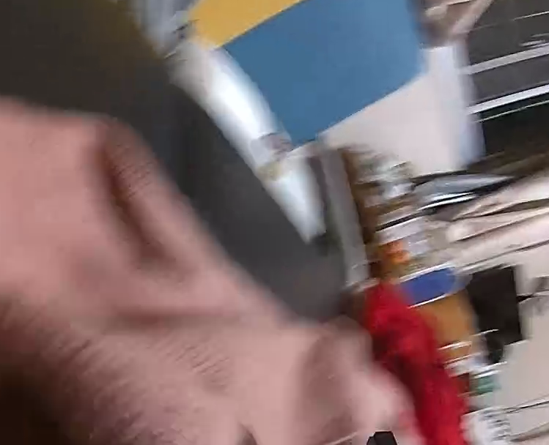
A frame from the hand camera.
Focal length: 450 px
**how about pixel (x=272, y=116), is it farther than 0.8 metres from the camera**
Yep

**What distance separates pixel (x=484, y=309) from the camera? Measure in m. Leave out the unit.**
2.63

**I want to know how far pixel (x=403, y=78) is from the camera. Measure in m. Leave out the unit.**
1.12

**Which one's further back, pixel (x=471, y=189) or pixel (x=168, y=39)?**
pixel (x=471, y=189)

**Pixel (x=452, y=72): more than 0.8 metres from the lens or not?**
Yep

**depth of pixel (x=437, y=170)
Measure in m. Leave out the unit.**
1.81

